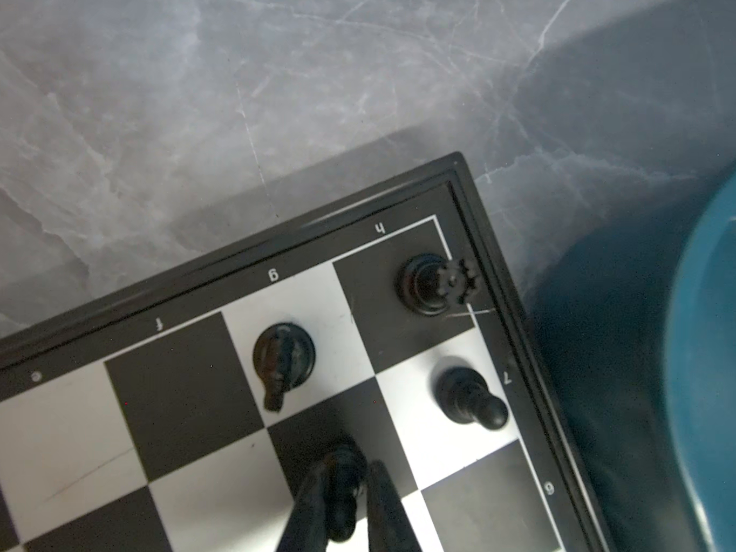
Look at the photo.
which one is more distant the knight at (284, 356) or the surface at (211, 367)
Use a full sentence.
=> In terms of distance to the camera, between the knight at (284, 356) and the surface at (211, 367) the larger belongs to the surface at (211, 367).
